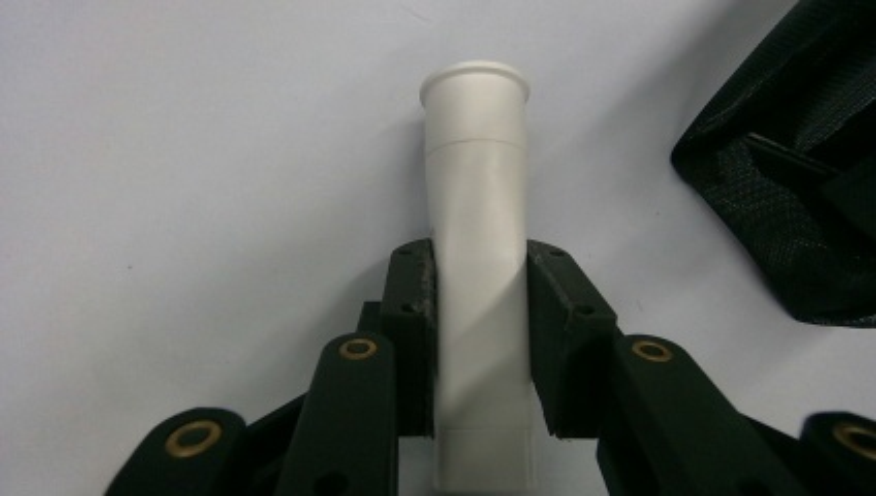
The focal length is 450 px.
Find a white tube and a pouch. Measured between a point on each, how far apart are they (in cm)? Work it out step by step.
White tube: at (474, 257), depth ≈ 8.5 cm
Pouch: at (794, 207), depth ≈ 9.3 cm
Offset in the image plane ≈ 6.8 cm
Depth offset = 9.3 − 8.5 = 0.8 cm
Total distance = √(offset in the image plane² + depth offset²) = √(6.8² + 0.8²) = 6.8 cm
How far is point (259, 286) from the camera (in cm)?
11.5
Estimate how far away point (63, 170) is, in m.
0.12
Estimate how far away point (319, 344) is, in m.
0.11
